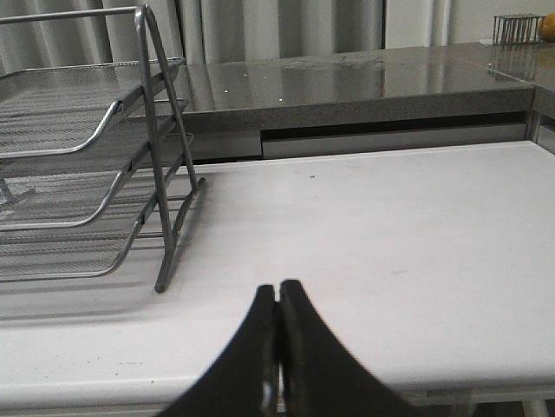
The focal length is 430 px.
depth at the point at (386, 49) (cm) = 124.0
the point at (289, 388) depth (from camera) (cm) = 7.7
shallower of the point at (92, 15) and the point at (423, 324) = point at (423, 324)
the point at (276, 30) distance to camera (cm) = 122.0
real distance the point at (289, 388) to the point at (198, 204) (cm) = 55.0
